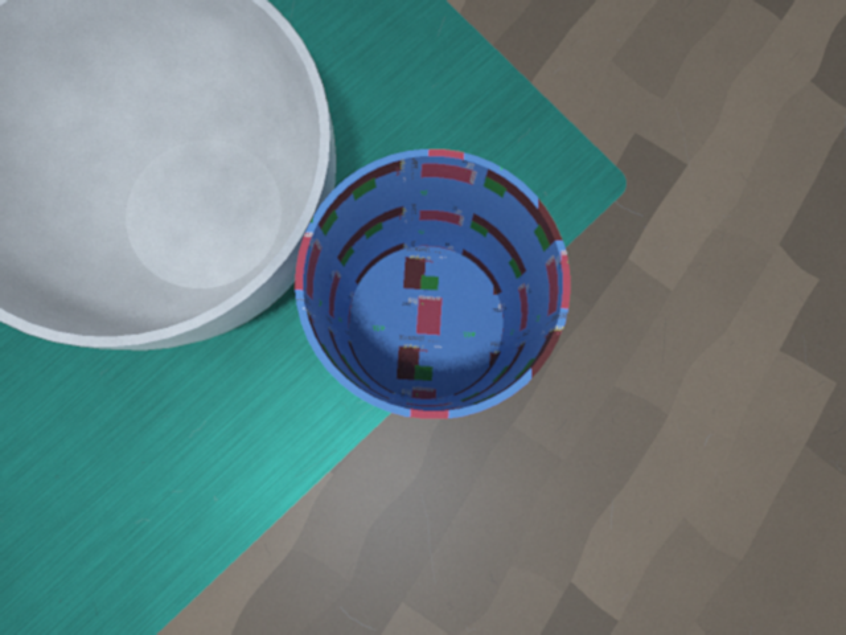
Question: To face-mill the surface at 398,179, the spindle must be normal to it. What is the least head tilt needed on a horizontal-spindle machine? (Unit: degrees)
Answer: 0

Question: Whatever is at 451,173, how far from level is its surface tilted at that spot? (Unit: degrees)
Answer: 90

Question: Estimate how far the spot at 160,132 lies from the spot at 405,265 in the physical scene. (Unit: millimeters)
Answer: 163

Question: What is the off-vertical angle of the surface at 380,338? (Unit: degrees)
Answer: 90

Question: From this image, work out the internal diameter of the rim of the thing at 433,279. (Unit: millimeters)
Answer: 96

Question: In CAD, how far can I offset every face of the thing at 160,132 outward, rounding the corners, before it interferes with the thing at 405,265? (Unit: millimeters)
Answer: 7

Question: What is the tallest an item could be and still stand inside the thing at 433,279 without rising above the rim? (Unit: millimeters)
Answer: 112

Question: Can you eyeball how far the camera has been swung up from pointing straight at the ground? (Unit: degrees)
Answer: 8

